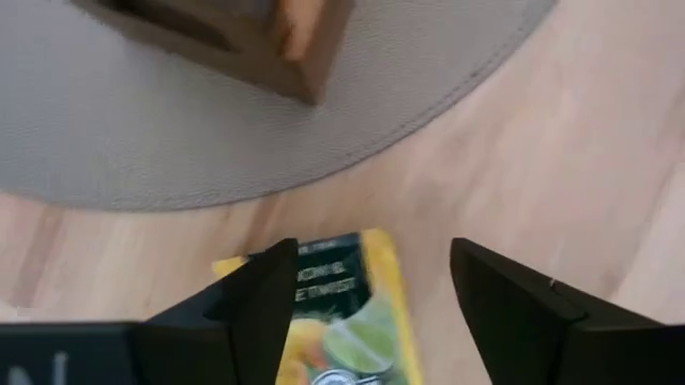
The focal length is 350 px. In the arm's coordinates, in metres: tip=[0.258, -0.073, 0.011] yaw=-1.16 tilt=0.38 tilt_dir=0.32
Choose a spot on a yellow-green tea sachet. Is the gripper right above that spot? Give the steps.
Yellow-green tea sachet: pixel (333, 311)
Spot straight below the gripper: (371, 249)
Offset right in the picture ~ -0.013 m
Offset up in the picture ~ -0.023 m
Picture right, in the arm's axes = (cos(yaw), sin(yaw)) = (cos(-1.16), sin(-1.16)) = (0.399, -0.917)
Picture up, in the arm's axes = (-sin(yaw), cos(yaw)) = (0.917, 0.399)
Move = offset right * picture right + offset up * picture up = -0.013 * (0.399, -0.917) + (-0.023) * (0.917, 0.399) = (-0.026, 0.003) m
Goal = tip + move = (0.258, -0.073) + (-0.026, 0.003) = (0.232, -0.070) m
Distance to move = sqrt((-0.026)**2 + 0.003**2) = 0.026 m
Lined up (within 0.02 m)? 0.026 >= 0.02, so no
